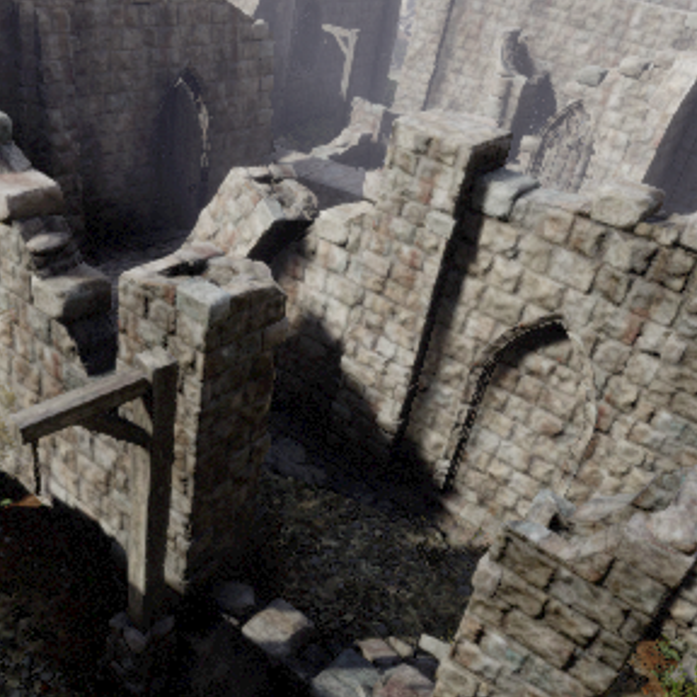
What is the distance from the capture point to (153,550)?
793 cm

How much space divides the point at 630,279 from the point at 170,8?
13427mm

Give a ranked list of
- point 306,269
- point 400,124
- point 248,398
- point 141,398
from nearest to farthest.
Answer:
1. point 141,398
2. point 248,398
3. point 400,124
4. point 306,269

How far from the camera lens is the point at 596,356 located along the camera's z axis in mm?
11108

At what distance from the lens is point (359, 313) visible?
12862 millimetres

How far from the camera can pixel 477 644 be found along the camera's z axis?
6.88 metres

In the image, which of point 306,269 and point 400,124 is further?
point 306,269

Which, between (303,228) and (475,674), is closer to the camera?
(475,674)

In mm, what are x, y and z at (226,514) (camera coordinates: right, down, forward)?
(-1552, 2106, 9574)

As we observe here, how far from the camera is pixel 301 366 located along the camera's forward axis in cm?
1452

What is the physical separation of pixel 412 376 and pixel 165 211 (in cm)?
1115

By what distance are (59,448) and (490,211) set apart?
7.01m

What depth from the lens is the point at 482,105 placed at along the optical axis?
2564 cm

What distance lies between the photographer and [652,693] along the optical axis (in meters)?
10.8

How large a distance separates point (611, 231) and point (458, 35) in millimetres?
21463

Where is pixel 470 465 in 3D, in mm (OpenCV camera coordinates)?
(2080, 2055, 13351)

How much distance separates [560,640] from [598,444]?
5.63 meters

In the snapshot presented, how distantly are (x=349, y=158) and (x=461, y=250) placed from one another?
666 inches

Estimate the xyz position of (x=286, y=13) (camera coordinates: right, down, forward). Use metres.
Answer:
(-2.42, -12.68, 30.29)

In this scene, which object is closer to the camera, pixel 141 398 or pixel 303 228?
pixel 141 398

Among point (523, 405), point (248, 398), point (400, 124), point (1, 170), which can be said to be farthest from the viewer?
point (523, 405)

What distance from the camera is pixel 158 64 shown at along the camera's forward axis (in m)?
19.0

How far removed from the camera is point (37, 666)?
9.18 meters
